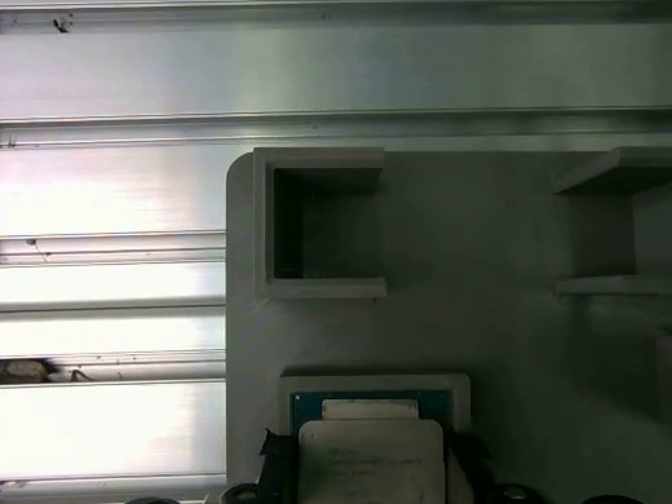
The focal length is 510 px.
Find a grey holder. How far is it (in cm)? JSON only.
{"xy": [655, 215], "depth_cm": 15.6}
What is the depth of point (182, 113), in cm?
17.4
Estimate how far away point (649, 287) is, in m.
0.130
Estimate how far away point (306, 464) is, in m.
0.149
